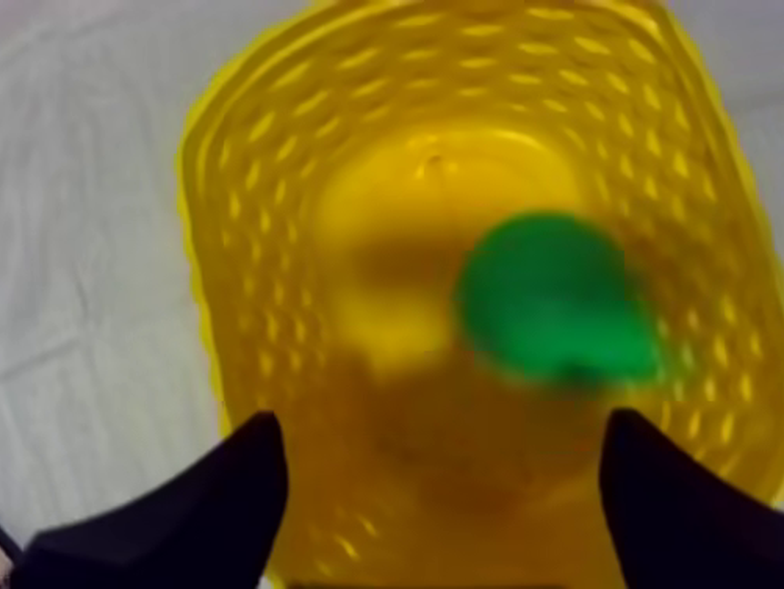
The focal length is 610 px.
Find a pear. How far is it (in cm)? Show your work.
Position in the image: (557, 306)
Edges: (547, 210), (567, 389)
Span in pixels = √((567 − 547)² + (389 − 210)²) = 180 px
Actual span ≈ 8.4 cm
Distance from the camera = focal length × actual span / span in pixels = 610 × 8.4 / 180 = 28.5 cm
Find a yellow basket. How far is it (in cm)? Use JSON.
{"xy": [229, 235], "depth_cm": 20.4}
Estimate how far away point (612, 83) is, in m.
0.234
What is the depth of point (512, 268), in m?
0.280
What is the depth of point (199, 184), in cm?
18.6
